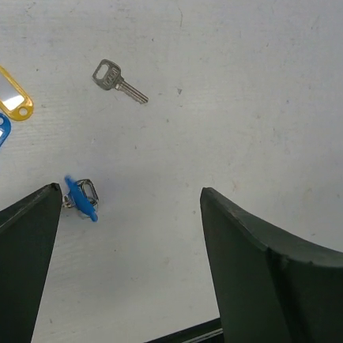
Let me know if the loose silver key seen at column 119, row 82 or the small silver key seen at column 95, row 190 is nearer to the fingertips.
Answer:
the small silver key
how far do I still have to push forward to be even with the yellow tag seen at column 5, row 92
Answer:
10.4 centimetres
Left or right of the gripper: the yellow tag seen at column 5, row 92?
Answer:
left
